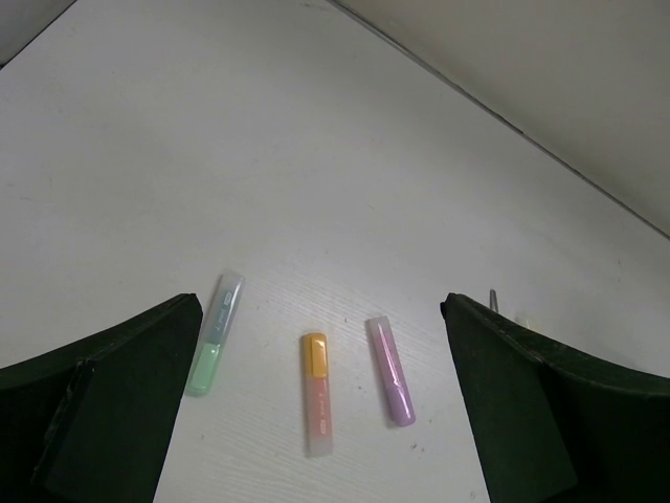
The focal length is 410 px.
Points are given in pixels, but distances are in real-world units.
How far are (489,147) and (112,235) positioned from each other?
533 mm

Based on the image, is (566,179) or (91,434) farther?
(566,179)

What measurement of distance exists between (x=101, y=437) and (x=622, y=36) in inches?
26.79

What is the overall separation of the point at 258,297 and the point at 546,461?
365 mm

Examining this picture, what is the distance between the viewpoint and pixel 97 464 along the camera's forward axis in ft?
0.285

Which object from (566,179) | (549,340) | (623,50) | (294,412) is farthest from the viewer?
(566,179)

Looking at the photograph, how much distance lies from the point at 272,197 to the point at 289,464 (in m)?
0.277

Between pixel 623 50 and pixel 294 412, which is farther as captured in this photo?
pixel 623 50

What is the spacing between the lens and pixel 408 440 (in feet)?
1.442

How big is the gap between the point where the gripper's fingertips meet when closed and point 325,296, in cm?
30.4

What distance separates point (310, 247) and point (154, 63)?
0.892 ft

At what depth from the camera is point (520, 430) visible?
91mm

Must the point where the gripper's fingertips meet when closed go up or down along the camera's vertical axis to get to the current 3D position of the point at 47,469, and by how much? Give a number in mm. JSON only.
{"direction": "down", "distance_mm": 22}

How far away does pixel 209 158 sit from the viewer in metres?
0.449

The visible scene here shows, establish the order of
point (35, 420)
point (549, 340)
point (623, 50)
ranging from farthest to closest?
point (623, 50)
point (549, 340)
point (35, 420)

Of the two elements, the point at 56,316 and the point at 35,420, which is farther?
the point at 56,316

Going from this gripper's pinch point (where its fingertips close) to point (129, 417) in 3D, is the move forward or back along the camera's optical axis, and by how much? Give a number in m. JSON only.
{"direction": "back", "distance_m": 0.050}

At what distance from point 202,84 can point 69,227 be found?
21.9cm

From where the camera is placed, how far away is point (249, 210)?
44.8cm

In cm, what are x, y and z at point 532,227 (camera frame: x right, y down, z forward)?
(29.3, -4.5, 61.6)

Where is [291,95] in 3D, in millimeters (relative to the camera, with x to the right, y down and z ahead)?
(-59, -204, 517)

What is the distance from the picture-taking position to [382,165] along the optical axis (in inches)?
21.24

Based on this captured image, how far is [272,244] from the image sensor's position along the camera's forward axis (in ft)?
1.465

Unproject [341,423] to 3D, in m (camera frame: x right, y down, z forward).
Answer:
(0.004, 0.170, 0.417)

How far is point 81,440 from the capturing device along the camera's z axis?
81mm

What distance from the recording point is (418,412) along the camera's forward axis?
0.454 m

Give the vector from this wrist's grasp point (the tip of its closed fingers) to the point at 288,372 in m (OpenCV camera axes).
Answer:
(-0.044, 0.099, 0.263)
